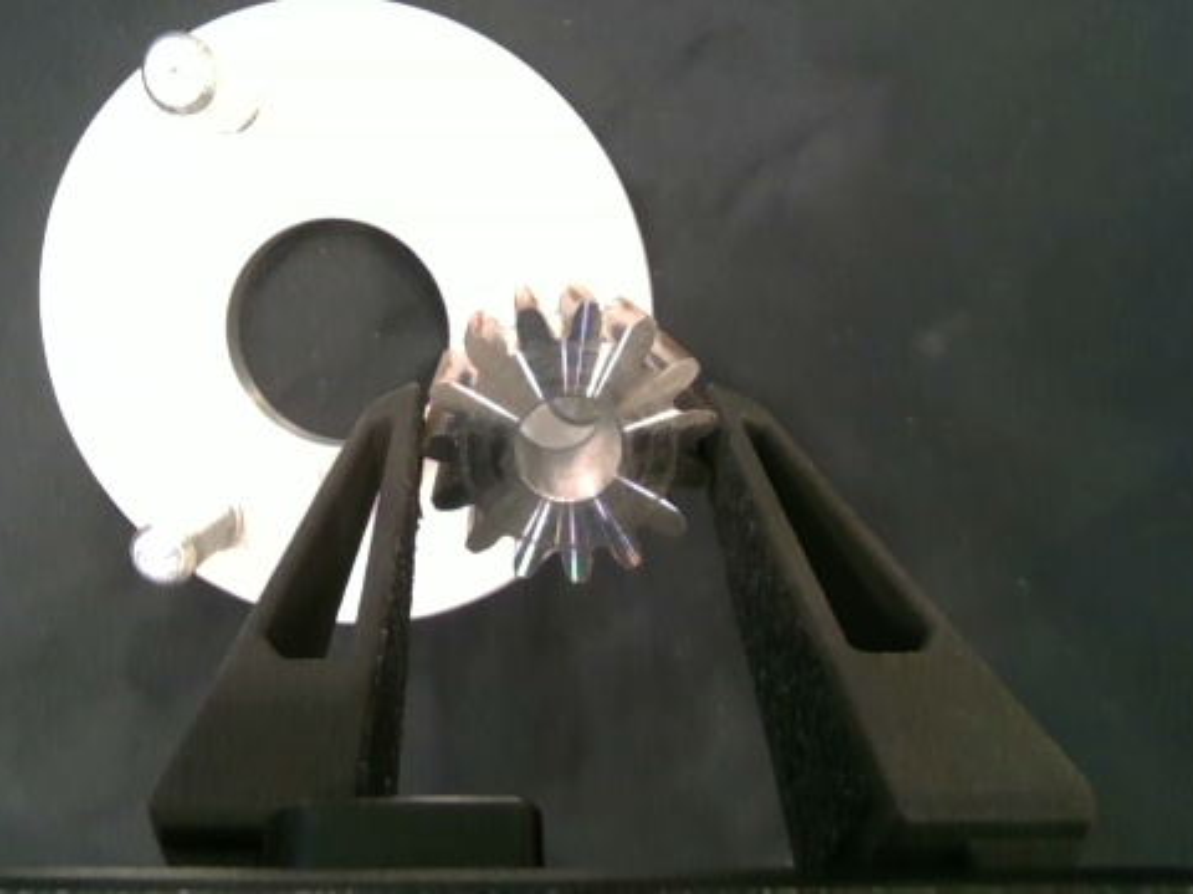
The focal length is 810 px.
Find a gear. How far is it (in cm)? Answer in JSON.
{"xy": [560, 425], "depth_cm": 11.1}
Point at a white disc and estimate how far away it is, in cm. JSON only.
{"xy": [411, 137], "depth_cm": 16.9}
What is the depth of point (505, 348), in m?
0.113
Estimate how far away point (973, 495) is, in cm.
18.4
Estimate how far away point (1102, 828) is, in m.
0.201
